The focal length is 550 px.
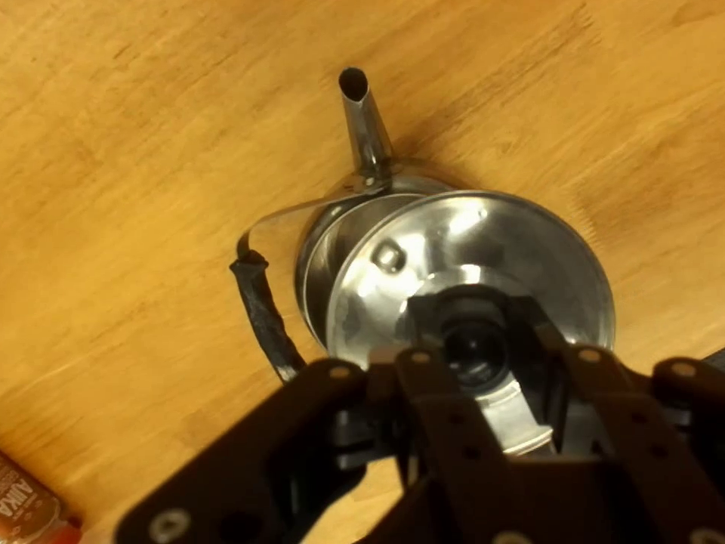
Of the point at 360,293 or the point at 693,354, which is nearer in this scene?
the point at 360,293

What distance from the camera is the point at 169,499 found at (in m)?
0.08

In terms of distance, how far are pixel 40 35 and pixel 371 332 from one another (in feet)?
0.83

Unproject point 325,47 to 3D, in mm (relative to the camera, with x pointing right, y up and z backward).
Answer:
(-19, 118, -293)

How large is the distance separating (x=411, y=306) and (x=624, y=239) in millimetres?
211

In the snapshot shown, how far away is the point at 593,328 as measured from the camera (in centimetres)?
18.1

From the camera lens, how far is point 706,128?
0.969ft

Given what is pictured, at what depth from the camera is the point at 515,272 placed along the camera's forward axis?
17.8 centimetres

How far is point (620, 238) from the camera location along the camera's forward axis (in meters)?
0.32

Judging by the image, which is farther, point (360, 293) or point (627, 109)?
point (627, 109)

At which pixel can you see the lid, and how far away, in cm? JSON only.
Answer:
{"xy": [458, 241], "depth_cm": 17.7}

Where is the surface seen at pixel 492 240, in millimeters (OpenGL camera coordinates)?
(42, 10, -177)

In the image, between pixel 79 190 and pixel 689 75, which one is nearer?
pixel 689 75

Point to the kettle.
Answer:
(329,257)

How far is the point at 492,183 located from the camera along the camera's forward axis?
31.1 cm

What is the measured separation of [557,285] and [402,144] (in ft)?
0.51

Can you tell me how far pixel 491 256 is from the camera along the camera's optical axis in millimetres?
178

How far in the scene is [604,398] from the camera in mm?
103

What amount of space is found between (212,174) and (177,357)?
12.0 centimetres
